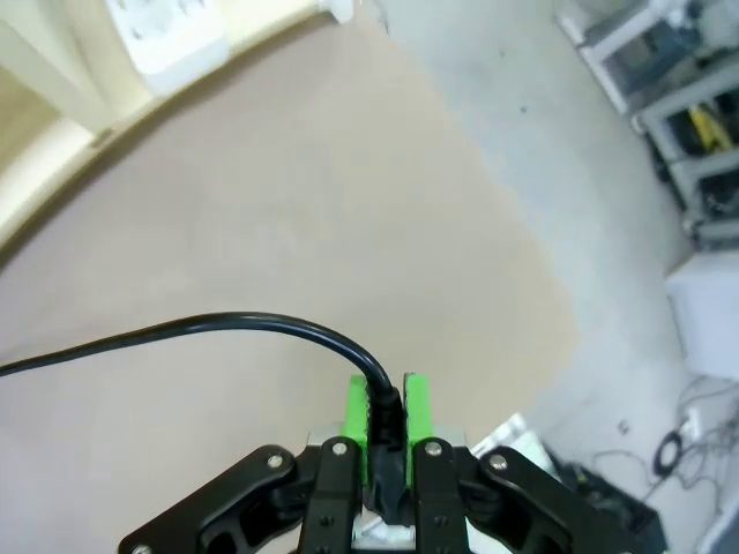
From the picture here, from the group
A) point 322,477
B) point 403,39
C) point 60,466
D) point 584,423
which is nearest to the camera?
point 322,477

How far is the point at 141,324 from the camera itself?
315 millimetres

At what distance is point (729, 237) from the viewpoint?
119.9 cm

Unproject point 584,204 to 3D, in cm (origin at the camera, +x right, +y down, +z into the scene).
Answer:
(77.4, -29.6, 135.5)

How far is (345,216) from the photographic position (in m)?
0.344

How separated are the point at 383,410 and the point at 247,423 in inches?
9.19

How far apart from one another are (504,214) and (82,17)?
16.94 inches

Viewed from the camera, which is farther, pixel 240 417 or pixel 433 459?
pixel 240 417

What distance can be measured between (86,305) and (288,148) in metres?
0.223

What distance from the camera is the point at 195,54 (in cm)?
24.7

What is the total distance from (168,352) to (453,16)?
1.516 metres

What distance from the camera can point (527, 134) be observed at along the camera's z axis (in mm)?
1323

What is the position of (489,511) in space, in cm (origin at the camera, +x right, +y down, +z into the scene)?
(3.1, 5.8, 9.4)

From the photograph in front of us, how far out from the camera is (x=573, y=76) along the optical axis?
54.12 inches

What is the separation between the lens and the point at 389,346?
0.351 m

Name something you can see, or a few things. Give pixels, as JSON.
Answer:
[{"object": "cable", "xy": [232, 327]}]

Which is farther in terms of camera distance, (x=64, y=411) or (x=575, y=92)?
(x=575, y=92)

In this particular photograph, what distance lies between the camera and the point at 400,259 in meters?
0.351
